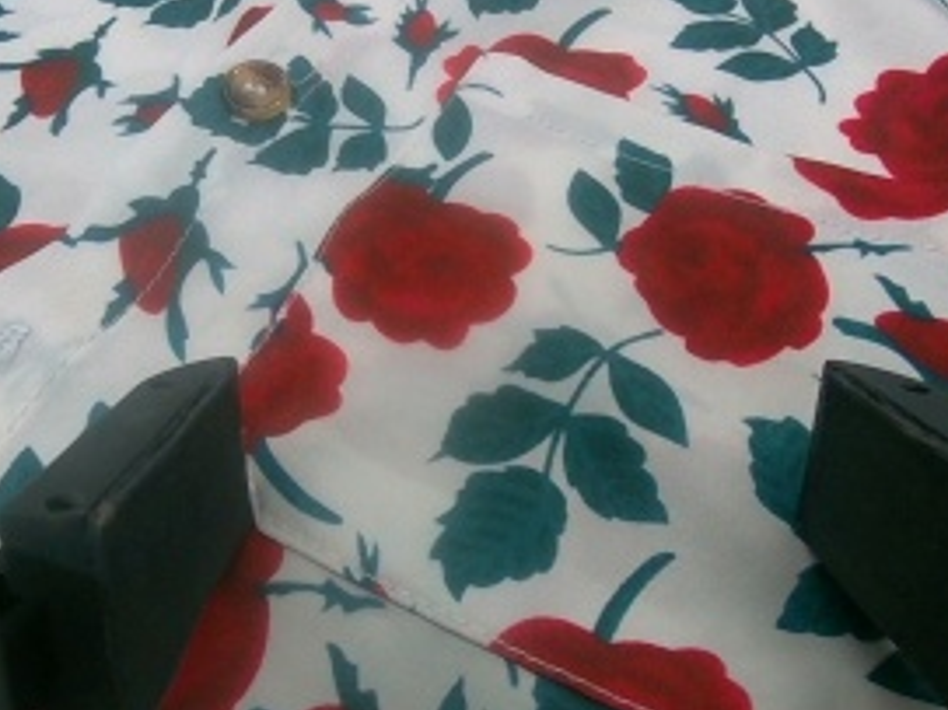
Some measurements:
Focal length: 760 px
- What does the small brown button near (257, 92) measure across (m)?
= 0.012
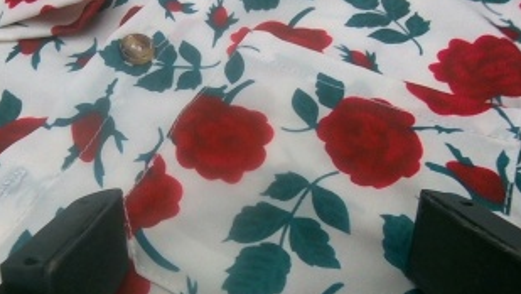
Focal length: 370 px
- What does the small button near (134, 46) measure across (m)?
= 0.012
